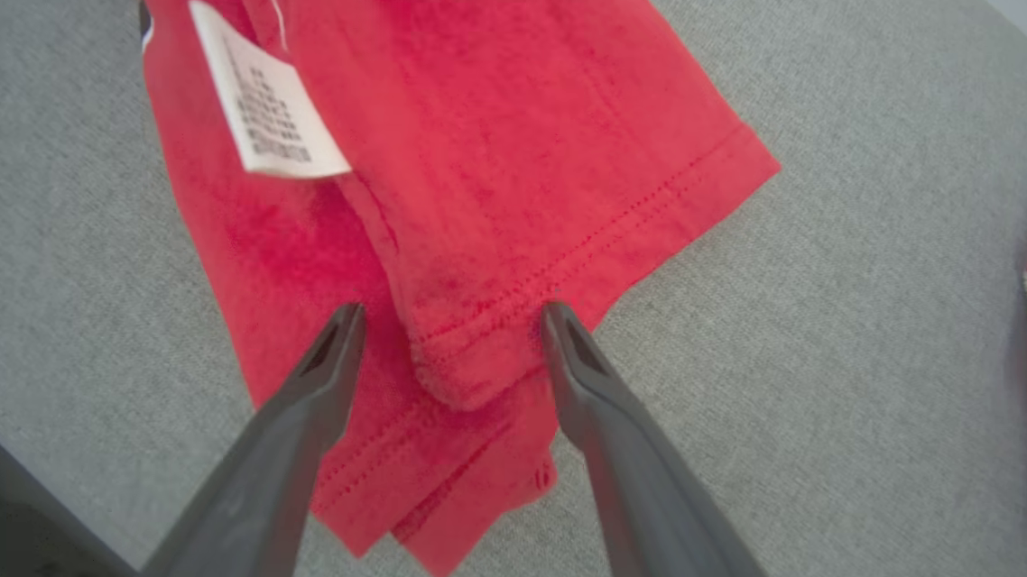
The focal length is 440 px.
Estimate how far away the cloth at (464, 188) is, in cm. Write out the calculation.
True size ~ 15.0 cm
Opposite edges: (212, 286), (714, 92)
Apparent size = sqrt((714 - 212)**2 + (286 - 92)**2) = 538 px
Distance = focal length * true size / apparent size = 440 * 15.0 / 538 = 12.3 cm
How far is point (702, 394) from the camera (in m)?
0.129
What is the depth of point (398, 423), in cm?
11.1
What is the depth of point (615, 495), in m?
0.066
